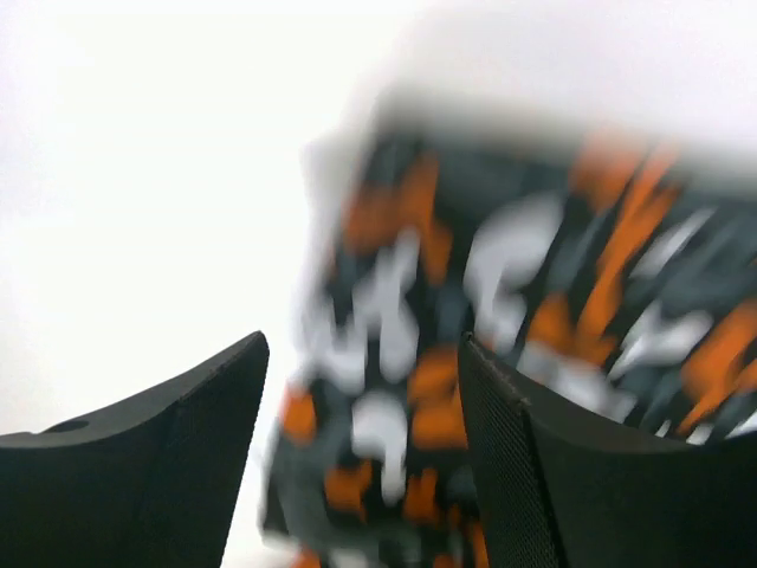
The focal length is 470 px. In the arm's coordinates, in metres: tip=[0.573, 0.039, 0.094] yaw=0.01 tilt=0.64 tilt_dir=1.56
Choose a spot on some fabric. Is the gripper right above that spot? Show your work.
Fabric: pixel (595, 259)
Going straight down, the gripper lands at: (364, 288)
Gap right in the image ≈ 0.102 m
Gap up in the image ≈ 0.016 m
Image right, in the arm's axes = (cos(yaw), sin(yaw)) = (cos(0.01), sin(0.01)) = (1.000, 0.010)
Image up, in the arm's axes = (-sin(yaw), cos(yaw)) = (-0.010, 1.000)
Move = gap right · image right + gap up · image up = 0.102 · (1.000, 0.010) + 0.016 · (-0.010, 1.000) = (0.102, 0.017) m
Target = tip + move = (0.573, 0.039) + (0.102, 0.017) = (0.675, 0.056) m
Length of the move = √(0.102² + 0.017²) = 0.103 m
Lined up (within 0.02 m)? 0.103 ≥ 0.02, so no
